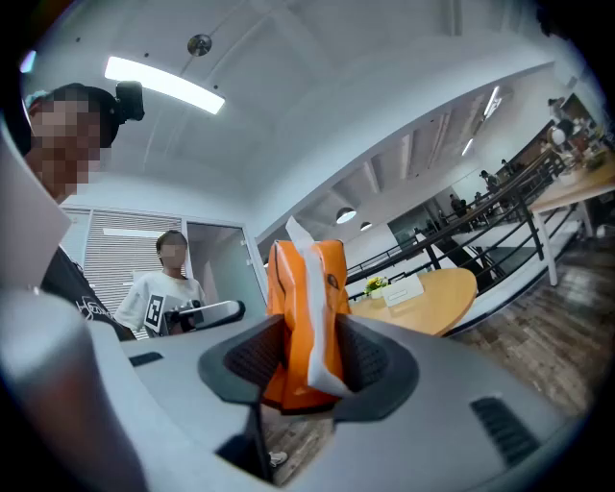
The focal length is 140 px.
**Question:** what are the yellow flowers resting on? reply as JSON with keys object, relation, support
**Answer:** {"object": "yellow flowers", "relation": "on", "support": "wooden table"}

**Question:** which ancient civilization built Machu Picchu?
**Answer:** the Inca

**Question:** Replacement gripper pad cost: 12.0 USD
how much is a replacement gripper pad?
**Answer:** 12.0 USD

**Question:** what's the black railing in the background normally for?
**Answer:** keeping people from falling

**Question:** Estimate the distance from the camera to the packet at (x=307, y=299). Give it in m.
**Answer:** 0.10

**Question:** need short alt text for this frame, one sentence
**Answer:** A gripper holds an orange and white packet in a bright indoor space with people nearby.

